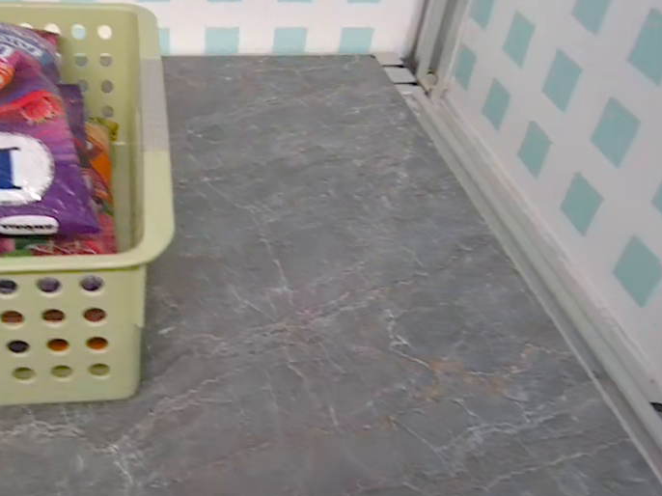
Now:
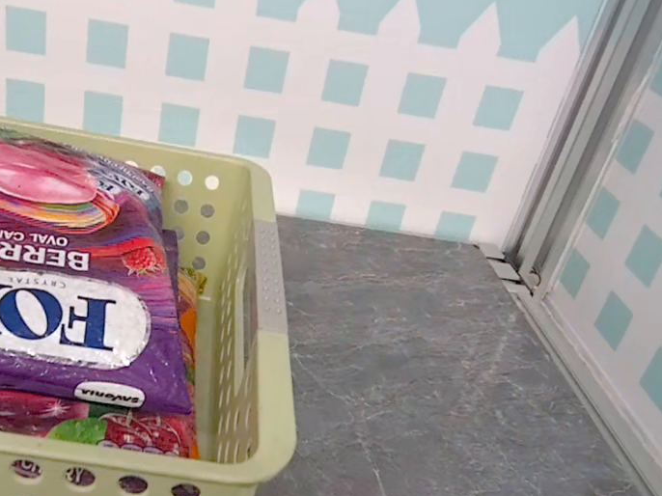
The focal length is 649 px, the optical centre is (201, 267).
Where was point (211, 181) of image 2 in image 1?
[104, 31]
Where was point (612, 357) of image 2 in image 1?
[496, 137]
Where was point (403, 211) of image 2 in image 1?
[306, 34]
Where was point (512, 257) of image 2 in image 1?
[410, 61]
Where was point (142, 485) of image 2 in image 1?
[56, 284]
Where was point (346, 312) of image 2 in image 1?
[250, 134]
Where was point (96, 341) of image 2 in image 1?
[6, 183]
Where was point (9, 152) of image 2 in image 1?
out of view
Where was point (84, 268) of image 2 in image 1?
out of view
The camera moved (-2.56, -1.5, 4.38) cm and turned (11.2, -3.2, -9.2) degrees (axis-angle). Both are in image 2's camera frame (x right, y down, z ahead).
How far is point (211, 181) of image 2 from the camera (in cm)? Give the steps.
Same point in image 1: (104, 31)
Lens distortion: small, but non-square pixels can throw off triangulation
Depth ≈ 35.4 cm
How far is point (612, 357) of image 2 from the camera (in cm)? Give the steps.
Same point in image 1: (496, 137)
Lens distortion: small, but non-square pixels can throw off triangulation
Depth ≈ 46.1 cm
